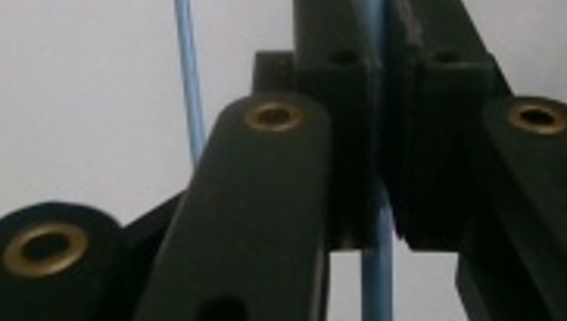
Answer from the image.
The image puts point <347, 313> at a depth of 13.1 inches.
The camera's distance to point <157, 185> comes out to 12.5 inches.
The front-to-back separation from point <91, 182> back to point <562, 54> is 5.8 inches.
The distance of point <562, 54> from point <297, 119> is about 16.9 inches.
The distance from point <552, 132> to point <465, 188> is 0.6 inches.
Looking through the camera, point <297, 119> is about 3.1 inches away.
